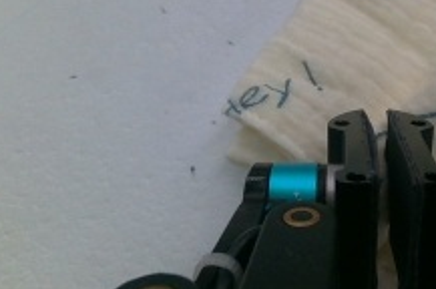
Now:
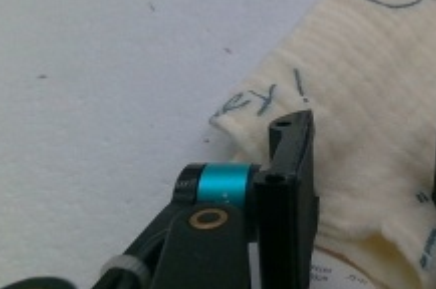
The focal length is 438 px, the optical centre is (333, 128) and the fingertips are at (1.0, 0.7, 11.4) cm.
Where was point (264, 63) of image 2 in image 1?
[270, 55]
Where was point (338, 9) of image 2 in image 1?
[333, 1]
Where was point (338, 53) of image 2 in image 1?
[339, 40]
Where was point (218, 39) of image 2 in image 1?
[221, 33]
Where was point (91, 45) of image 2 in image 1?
[113, 47]
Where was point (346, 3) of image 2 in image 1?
out of view
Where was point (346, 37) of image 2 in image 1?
[344, 26]
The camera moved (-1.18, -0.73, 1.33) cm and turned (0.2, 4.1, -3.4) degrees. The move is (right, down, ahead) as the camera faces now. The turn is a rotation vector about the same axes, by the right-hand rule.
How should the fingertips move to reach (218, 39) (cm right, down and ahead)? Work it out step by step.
Match in image 1: (221, 33)
Lens distortion: small
With the camera's turn undone = (221, 33) rotated by (-0.2, -4.1, 3.4) degrees = (193, 25)
Disparity in x = 193 - 218 = -25 px
Pixels from centre = 193 - 333 = -140 px
Depth = (focal length × move right - pixels from centre × move ahead) / disparity = (438 × (-1.18) - (-140) × 1.33) / (-25) = (-516.84 - (-186.2)) / (-25) = -330.64 / (-25) = 13.2 cm
Right of the camera = (x - centre x) × depth / focal length = (218 - 333) × 13.2 / 438 = -3.5 cm
Down from the camera = (y - centre y) × depth / focal length = (39 - 128) × 13.2 / 438 = -2.7 cm
From the fingertips = (right, down, depth) - fingertips = (-3.5, -2.7, 13.2) - (1.0, 0.7, 11.4) = (-4.5, -3.4, 1.8) cm
Is that point where the fingertips would close? no
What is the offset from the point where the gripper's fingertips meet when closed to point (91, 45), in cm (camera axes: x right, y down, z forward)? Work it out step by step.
Match in image 1: (113, 47)
Lens distortion: small
With the camera's turn undone = (113, 47) rotated by (-0.2, -4.1, 3.4) degrees = (78, 31)
Disparity in y = 31 - 45 = -14 px
Pixels from centre = 31 - 128 = -97 px
Depth = (focal length × move down - pixels from centre × move ahead) / disparity = (438 × (-0.73) - (-97) × 1.33) / (-14) = (-319.74 - (-129.01)) / (-14) = -190.73 / (-14) = 13.6 cm
Right of the camera = (x - centre x) × depth / focal length = (91 - 333) × 13.6 / 438 = -7.5 cm
Down from the camera = (y - centre y) × depth / focal length = (45 - 128) × 13.6 / 438 = -2.6 cm
From the fingertips = (right, down, depth) - fingertips = (-7.5, -2.6, 13.6) - (1.0, 0.7, 11.4) = (-8.5, -3.3, 2.2) cm
Is that point where the fingertips would close? no
